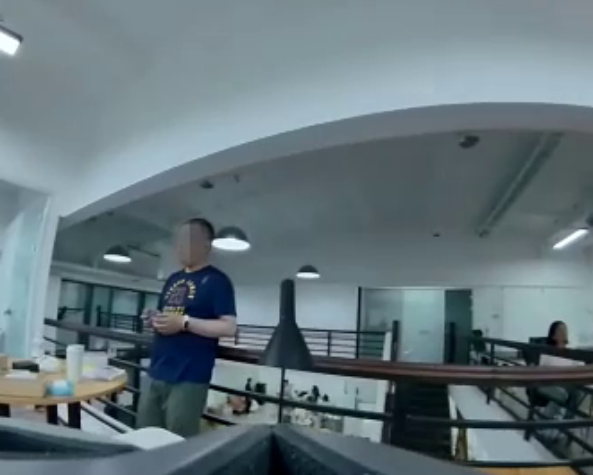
<question>How far into the scene is the point at (x=445, y=81), counting from the camera?
a) 2 feet
b) 7 feet
c) 4 feet</question>
<answer>c</answer>
<question>Give me the depth of the point at (x=237, y=67).
a) 14 feet
b) 6 feet
c) 9 feet
d) 22 feet</question>
<answer>b</answer>
<question>When you look at this photo, can you tell me which of the two, the point at (x=181, y=431) or the point at (x=54, y=398), is positioned farther away from the camera that took it?
a) the point at (x=54, y=398)
b) the point at (x=181, y=431)</question>
<answer>b</answer>
